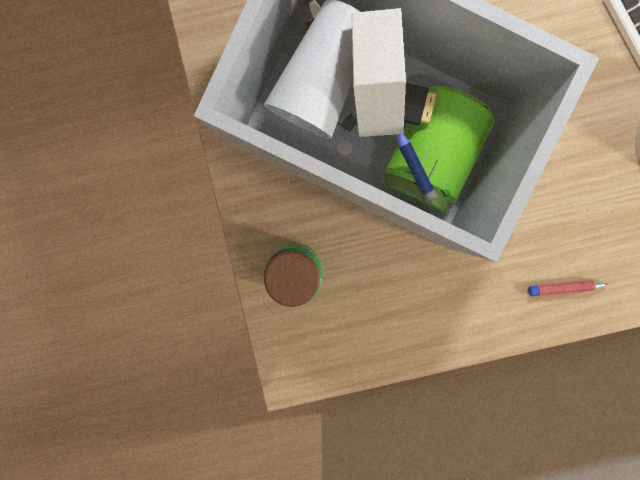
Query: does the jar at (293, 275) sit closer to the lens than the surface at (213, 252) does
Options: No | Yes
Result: Yes
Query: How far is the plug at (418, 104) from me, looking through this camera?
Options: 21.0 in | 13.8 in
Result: 21.0 in
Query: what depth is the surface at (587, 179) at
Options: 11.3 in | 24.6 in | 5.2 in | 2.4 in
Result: 24.6 in
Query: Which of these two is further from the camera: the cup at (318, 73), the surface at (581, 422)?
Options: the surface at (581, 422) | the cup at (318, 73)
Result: the surface at (581, 422)
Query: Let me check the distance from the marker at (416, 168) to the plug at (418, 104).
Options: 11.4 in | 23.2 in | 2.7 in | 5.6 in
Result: 2.7 in
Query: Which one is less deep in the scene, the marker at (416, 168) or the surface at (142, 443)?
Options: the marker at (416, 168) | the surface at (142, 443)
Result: the marker at (416, 168)
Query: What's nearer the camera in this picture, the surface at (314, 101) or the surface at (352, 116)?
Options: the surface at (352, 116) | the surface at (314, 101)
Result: the surface at (314, 101)
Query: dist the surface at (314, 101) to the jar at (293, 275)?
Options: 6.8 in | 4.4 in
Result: 6.8 in
